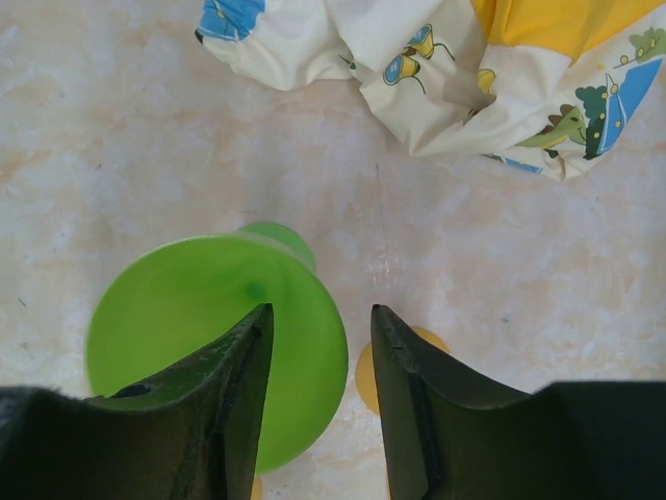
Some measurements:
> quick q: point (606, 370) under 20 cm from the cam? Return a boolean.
False
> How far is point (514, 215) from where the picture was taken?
~30.3 cm.
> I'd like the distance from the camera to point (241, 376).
~9.1 cm.
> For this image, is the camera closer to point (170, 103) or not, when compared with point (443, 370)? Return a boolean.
False
